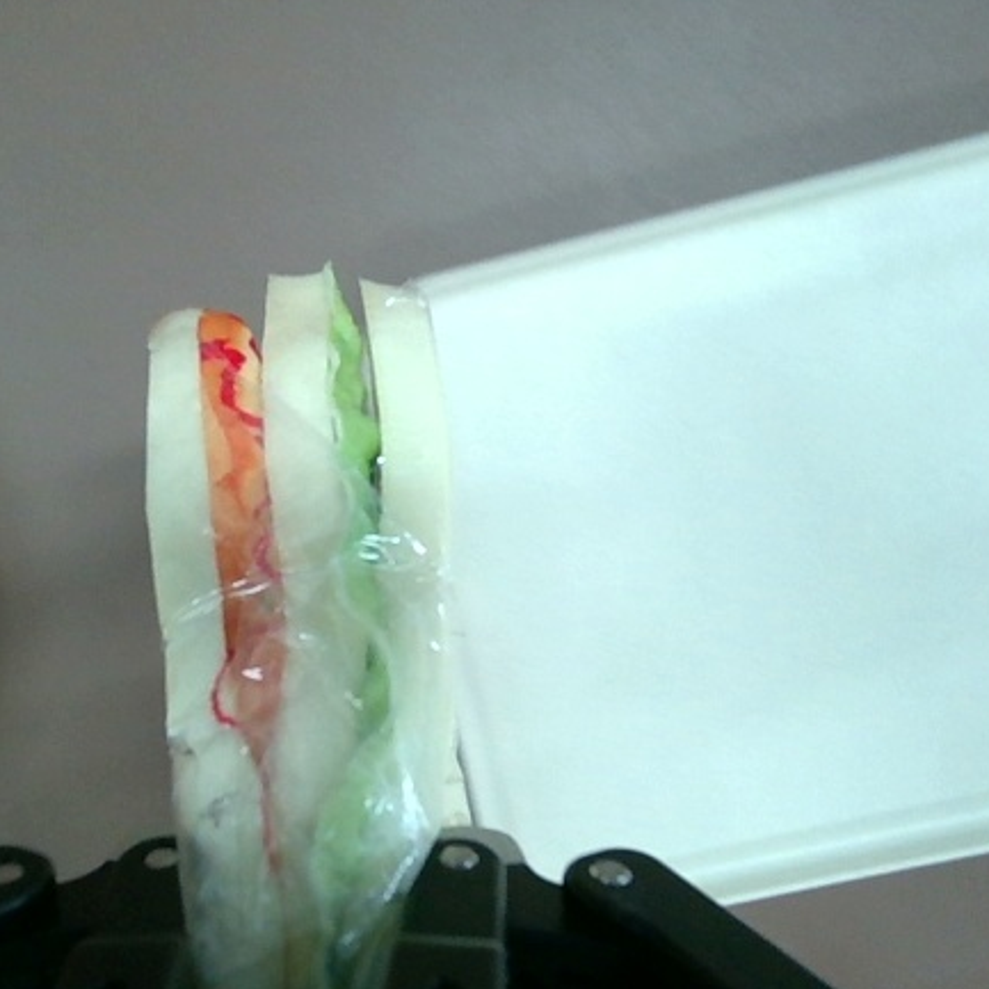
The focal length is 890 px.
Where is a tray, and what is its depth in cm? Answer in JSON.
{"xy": [764, 560], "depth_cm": 33.4}
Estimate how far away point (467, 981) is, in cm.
8.6
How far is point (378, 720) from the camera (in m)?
0.109
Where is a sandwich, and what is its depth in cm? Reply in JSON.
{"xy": [295, 629], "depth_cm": 10.9}
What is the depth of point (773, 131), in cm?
30.7
